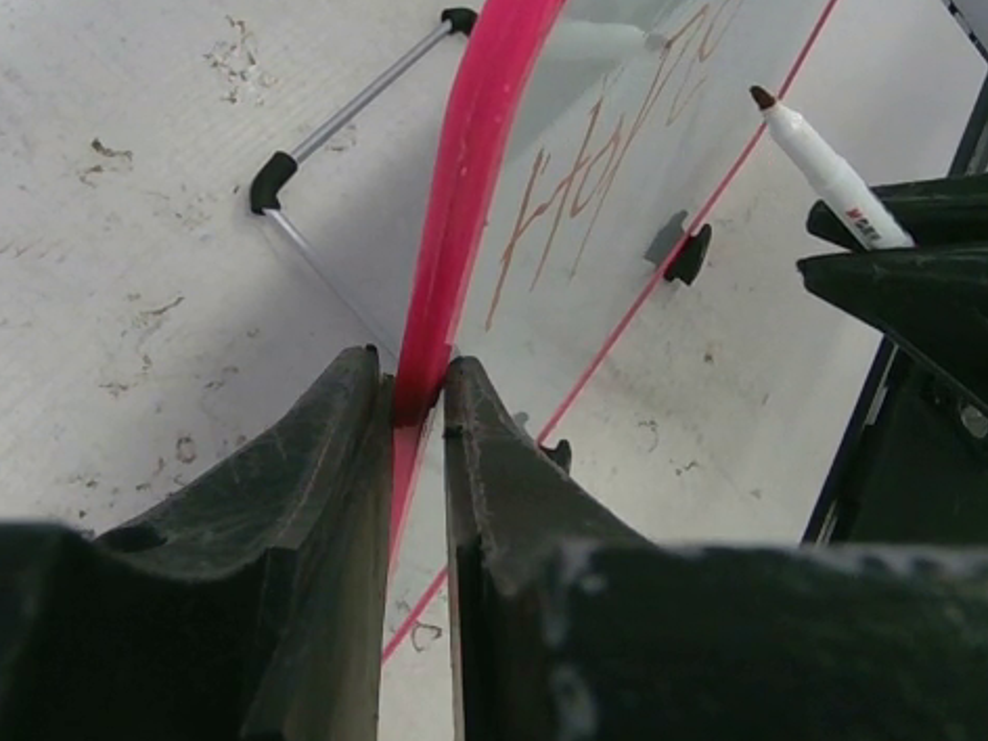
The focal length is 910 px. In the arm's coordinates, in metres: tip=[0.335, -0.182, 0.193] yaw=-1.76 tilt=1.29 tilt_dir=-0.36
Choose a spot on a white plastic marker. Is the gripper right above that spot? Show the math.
White plastic marker: pixel (836, 183)
Spot straight below the gripper: (141, 486)
Error right in the picture: about 0.112 m
Error up in the picture: about 0.061 m
Picture right, in the arm's axes = (cos(yaw), sin(yaw)) = (cos(-1.76), sin(-1.76)) = (-0.188, -0.982)
Picture up, in the arm's axes = (-sin(yaw), cos(yaw)) = (0.982, -0.188)
Move = error right * picture right + error up * picture up = 0.112 * (-0.188, -0.982) + 0.061 * (0.982, -0.188) = (0.039, -0.121) m
Goal = tip + move = (0.335, -0.182) + (0.039, -0.121) = (0.374, -0.303) m
Distance to move = sqrt(0.039^2 + (-0.121)^2) = 0.127 m
Lined up (within 0.02 m)? 0.127 >= 0.02, so no
